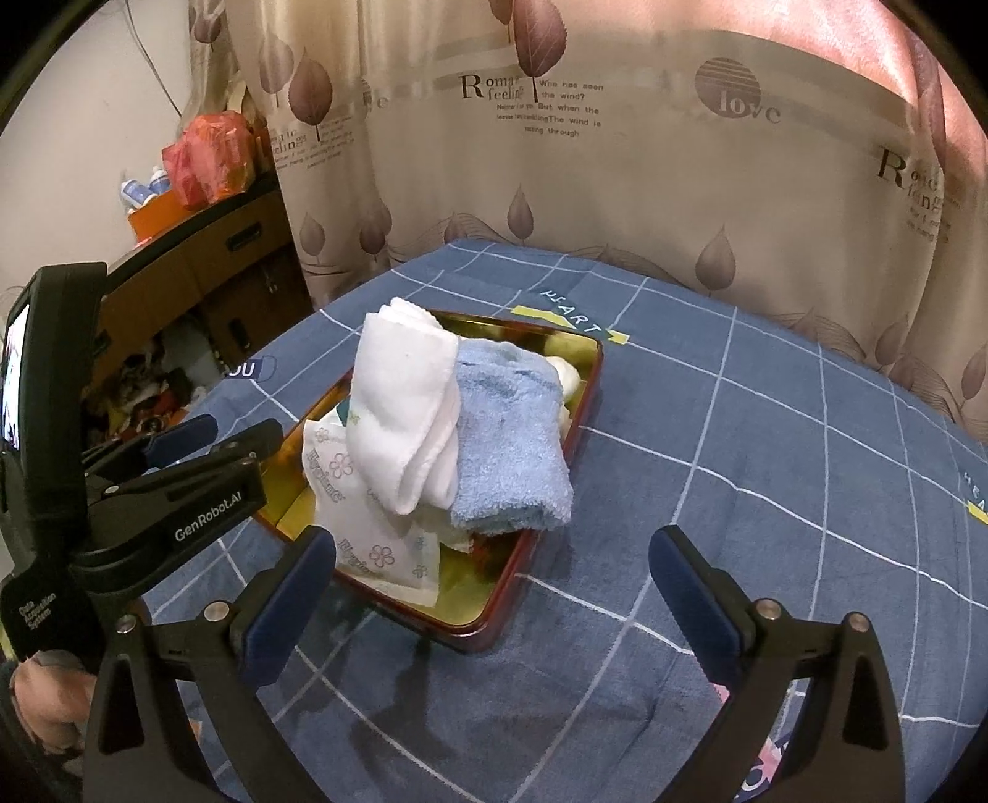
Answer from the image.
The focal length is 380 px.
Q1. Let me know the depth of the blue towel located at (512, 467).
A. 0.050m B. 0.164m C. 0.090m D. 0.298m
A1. B

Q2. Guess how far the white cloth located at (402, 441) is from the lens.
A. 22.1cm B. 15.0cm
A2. B

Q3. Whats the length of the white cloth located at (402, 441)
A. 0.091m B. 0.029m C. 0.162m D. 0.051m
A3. A

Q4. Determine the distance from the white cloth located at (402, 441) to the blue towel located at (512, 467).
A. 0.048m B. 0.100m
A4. A

